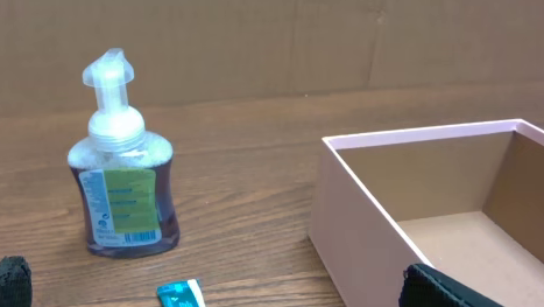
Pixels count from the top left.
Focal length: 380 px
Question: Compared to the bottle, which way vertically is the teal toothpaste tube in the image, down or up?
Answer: down

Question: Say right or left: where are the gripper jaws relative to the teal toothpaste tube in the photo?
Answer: right

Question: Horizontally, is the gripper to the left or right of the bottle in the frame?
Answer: right

